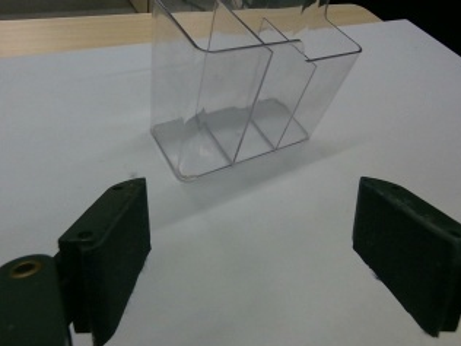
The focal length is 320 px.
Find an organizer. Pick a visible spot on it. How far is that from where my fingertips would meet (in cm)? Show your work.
Where the fingertips would meet: pixel (254, 196), depth ≈ 11.4 cm
Organizer: pixel (251, 66), depth ≈ 16.3 cm
Forward = object depth − fingertip depth = 16.3 − 11.4 = 4.9 cm
Right of the fingertips ≈ 0.3 cm
Down from the fingertips ≈ -6.4 cm
Distance = √(forward² + right² + down²) = √(4.9² + 0.3² + (-6.4)²) = 8.1 cm
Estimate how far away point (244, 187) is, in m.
0.23
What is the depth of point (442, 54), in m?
0.45
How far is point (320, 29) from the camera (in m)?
0.23
